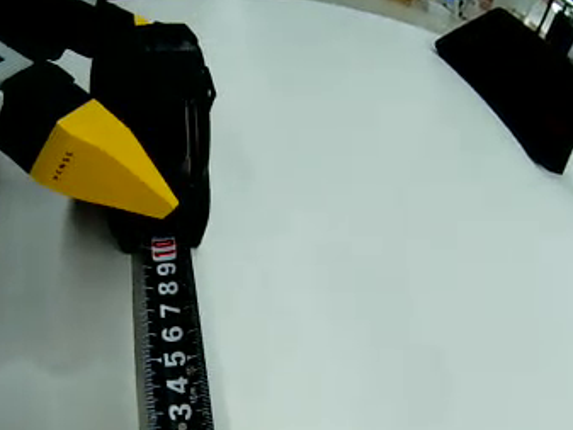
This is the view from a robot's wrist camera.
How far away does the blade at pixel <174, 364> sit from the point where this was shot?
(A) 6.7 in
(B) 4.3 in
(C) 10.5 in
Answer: B
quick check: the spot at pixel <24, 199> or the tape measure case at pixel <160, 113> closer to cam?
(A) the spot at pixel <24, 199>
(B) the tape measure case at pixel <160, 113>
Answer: B
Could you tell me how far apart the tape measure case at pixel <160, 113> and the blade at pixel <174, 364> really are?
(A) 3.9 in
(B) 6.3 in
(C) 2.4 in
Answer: A
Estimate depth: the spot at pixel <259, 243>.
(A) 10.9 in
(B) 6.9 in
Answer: B
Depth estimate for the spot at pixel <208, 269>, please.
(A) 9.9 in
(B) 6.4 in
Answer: B
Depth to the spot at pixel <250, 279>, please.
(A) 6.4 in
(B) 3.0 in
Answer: A
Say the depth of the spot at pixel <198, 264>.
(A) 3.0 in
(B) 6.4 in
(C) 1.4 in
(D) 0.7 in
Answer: B
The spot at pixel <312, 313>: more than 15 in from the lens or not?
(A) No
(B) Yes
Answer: A
